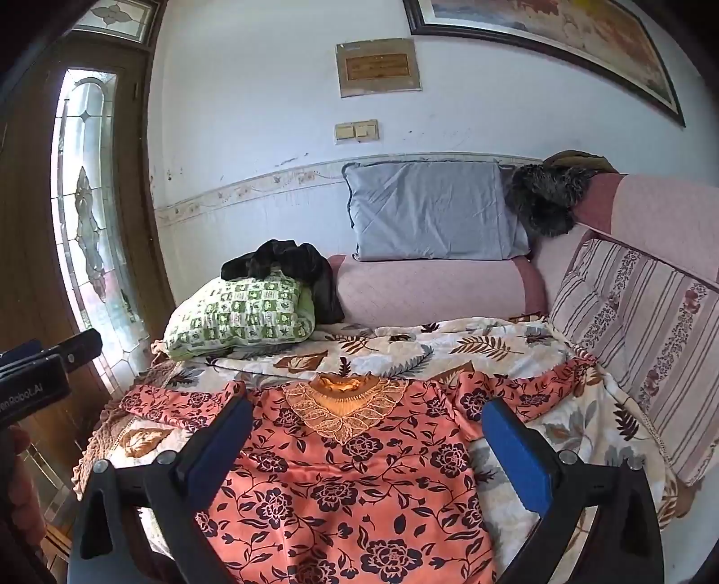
In the comparison between point (489,315) and point (454,360), the closer to the camera is point (454,360).
Of point (339,316) and point (426,415), the shallower in depth is point (426,415).
Measured point to point, point (426,415) and point (454,360) are 227 millimeters apart.
The segment joining point (506,134) and point (564,285) has a length of 667 millimeters.
Point (255,378) lies at roughly 702 millimeters from the camera.
The distance from the camera to point (564,285) comes out to 747 millimeters.
In this image, the depth of point (506,134) is roughly 854 millimeters.
Going straight from point (255,378) to point (339,316) covers 334 millimeters.
